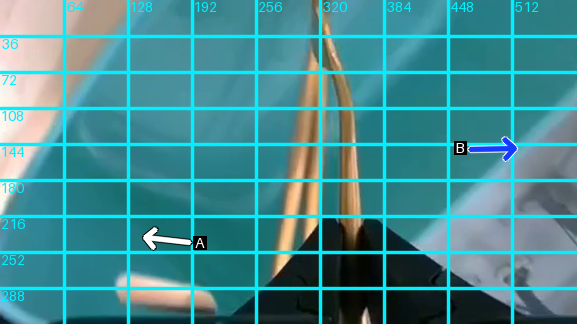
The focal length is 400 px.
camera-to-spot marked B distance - 15.7cm
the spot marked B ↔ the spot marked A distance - 16.0cm
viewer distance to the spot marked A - 17.2cm
